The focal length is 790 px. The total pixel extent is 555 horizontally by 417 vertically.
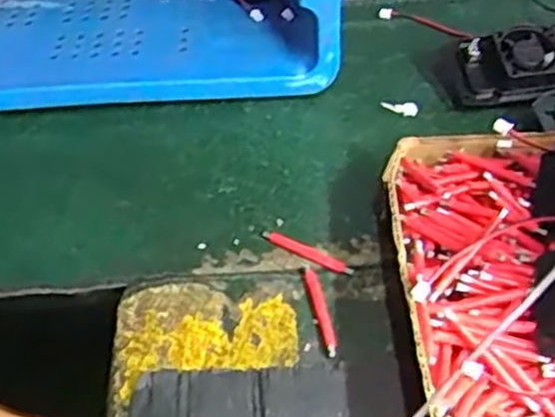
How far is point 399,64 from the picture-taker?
0.57m

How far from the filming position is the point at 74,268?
454mm

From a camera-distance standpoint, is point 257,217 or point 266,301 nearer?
point 266,301

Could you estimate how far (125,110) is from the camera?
54.3cm

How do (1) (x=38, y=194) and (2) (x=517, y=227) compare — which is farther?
(1) (x=38, y=194)

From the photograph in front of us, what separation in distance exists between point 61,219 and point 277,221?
0.432 ft

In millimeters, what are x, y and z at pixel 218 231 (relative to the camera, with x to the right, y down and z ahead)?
(-35, 14, 469)

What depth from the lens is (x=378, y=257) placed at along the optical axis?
45.2 cm

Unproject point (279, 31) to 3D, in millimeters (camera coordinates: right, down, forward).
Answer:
(2, -133, 587)

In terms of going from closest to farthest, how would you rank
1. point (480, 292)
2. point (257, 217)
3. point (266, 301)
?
point (480, 292), point (266, 301), point (257, 217)

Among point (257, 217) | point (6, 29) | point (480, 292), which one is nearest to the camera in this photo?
point (480, 292)

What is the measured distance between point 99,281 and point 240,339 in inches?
3.64

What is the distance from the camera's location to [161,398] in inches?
15.26

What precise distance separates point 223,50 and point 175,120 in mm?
69

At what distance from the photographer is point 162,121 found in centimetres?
54.2

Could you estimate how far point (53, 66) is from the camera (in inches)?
22.48

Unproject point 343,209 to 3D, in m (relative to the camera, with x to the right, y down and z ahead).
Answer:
(0.040, 0.001, 0.476)

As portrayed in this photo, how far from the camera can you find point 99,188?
50.2 cm

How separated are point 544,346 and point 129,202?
258 mm

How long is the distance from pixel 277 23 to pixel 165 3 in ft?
0.33

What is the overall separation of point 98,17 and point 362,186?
26.8 cm

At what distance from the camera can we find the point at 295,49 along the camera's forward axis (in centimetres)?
56.4

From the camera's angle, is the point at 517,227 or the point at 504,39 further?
the point at 504,39
